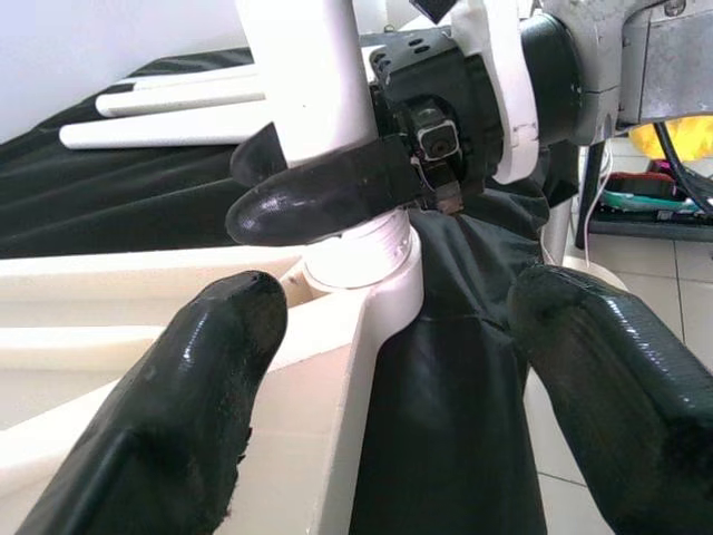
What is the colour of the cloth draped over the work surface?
Black

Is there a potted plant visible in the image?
No, there is no potted plant visible.

Need depth of the socket near x=363, y=262 from the camera.
Looks like 21.4 centimeters.

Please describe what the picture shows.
A robotic gripper with dark fingers holds a white cylindrical leg at the corner of a white furniture piece, while further white rods lie on draped fabric behind it.

Let me know the depth of the spot at x=530, y=77.
14.6 centimeters or so.

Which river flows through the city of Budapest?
The Danube

